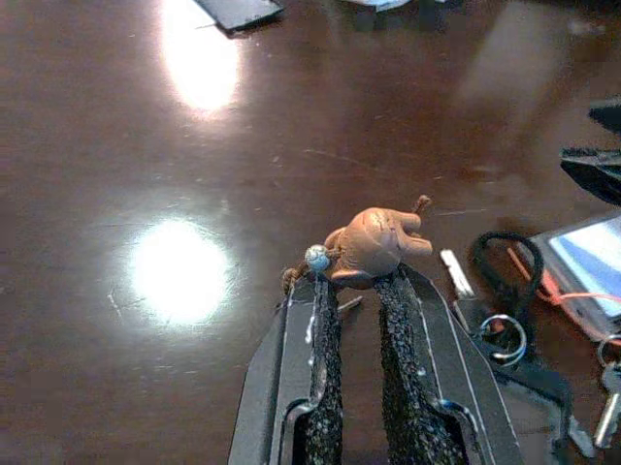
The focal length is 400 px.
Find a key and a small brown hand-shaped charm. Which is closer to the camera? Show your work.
Key: at (604, 440), depth ≈ 16.3 cm
Small brown hand-shaped charm: at (380, 237), depth ≈ 8.6 cm
Depths: 8.6 < 16.3
Closer: small brown hand-shaped charm
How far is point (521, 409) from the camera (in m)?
0.166
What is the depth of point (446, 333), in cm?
7.6
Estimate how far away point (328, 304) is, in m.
0.087
